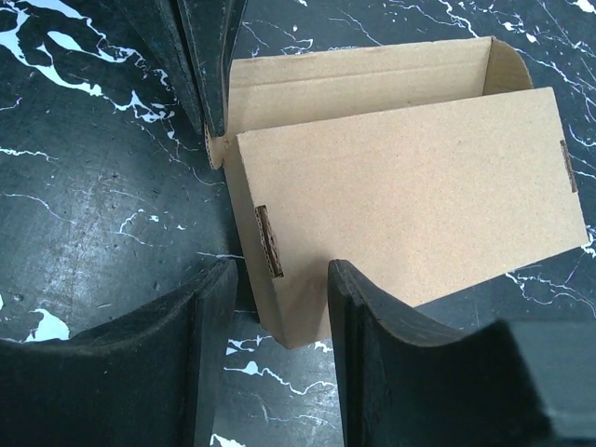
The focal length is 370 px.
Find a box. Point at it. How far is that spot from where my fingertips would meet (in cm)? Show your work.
Where the fingertips would meet: at (278, 268), depth ≈ 14.9 cm
Box: at (445, 195), depth ≈ 17.4 cm
Ahead = object depth - fingertip depth = 17.4 - 14.9 = 2.5 cm
Right of the fingertips ≈ 7.8 cm
Down from the fingertips ≈ -3.2 cm
Total distance = √(ahead² + right² + down²) = √(2.5² + 7.8² + (-3.2)²) = 8.8 cm
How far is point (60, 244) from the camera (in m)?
0.172
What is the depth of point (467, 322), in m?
0.237
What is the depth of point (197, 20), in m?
0.117
